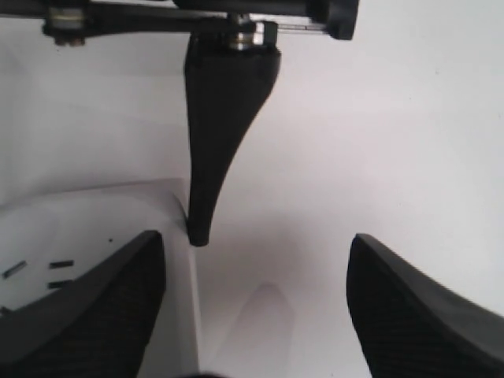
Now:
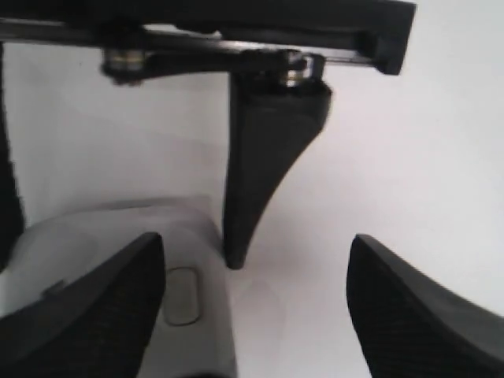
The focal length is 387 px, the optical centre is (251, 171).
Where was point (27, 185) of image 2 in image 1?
out of view
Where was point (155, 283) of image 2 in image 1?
on the gripper
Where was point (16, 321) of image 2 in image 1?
on the gripper
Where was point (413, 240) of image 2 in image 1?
[391, 199]
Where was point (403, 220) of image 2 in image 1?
[380, 179]
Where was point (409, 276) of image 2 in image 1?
on the gripper
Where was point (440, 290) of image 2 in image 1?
on the gripper
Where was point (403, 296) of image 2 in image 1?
on the gripper
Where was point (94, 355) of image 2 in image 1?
on the gripper
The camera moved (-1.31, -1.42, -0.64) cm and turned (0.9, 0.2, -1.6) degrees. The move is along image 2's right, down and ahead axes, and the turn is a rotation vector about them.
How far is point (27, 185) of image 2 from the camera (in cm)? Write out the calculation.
In image 1: out of view, so can't triangulate
Estimated depth ≈ 16.6 cm
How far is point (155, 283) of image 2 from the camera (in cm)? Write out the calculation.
In image 1: it moves with the camera, so can't triangulate
Estimated depth ≈ 11.1 cm
